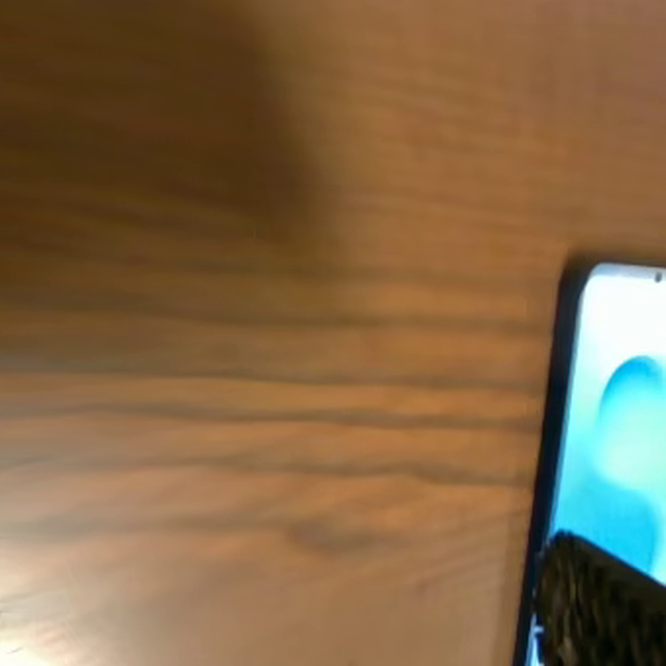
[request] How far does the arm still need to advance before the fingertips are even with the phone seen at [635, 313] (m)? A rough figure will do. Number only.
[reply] 0.12
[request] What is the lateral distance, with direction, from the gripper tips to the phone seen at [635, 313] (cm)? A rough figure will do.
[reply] right by 12
